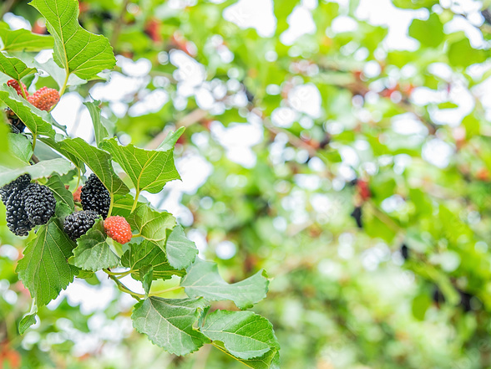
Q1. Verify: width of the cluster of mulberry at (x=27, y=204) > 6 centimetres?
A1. No

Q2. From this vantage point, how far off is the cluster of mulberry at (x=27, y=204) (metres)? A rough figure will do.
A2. 0.26 metres

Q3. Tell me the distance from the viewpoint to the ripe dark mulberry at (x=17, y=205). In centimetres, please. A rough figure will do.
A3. 26 centimetres

